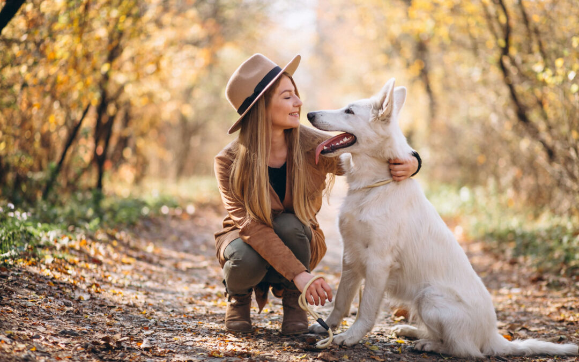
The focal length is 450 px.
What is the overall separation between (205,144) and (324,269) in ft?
39.8

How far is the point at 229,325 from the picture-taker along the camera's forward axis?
325 centimetres

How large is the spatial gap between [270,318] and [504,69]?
5424 mm

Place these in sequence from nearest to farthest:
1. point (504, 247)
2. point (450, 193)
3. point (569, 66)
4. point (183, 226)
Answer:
point (569, 66), point (504, 247), point (183, 226), point (450, 193)

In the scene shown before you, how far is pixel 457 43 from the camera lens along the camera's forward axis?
8.69 meters

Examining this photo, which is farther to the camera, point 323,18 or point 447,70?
point 323,18

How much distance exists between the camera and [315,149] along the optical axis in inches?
137

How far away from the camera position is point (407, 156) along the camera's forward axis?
10.7 feet

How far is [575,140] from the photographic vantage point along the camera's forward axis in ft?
19.6

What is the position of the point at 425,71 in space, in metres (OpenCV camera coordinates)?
(4.02, -3.24, 13.38)

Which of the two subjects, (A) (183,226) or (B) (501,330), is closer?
(B) (501,330)

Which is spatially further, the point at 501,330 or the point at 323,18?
the point at 323,18

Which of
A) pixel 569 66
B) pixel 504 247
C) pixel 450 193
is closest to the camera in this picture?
pixel 569 66

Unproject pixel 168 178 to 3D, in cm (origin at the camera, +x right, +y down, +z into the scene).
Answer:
(-429, -9, 1606)

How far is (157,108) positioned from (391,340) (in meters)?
8.99

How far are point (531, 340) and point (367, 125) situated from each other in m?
1.84

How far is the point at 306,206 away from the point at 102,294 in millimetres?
1870

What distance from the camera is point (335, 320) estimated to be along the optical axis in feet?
10.9

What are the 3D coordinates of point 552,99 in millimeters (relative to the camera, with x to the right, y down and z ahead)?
(3812, -1181, 6590)

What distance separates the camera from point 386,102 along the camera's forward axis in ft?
10.1

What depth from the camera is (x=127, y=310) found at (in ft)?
11.7

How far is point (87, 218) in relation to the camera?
614cm

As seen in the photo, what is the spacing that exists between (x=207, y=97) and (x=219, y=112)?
0.82 m
